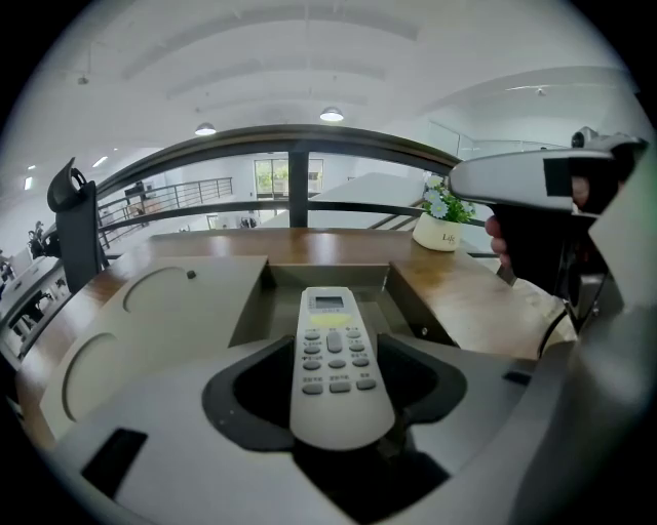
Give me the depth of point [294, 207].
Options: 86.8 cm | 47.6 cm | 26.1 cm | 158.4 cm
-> 47.6 cm
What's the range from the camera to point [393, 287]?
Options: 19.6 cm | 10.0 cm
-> 19.6 cm
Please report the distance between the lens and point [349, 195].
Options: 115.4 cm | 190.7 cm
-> 190.7 cm
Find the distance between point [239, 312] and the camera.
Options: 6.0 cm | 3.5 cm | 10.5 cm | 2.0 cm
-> 10.5 cm
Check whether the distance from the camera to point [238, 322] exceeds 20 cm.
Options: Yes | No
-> No
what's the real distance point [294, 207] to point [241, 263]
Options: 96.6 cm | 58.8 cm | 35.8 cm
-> 35.8 cm
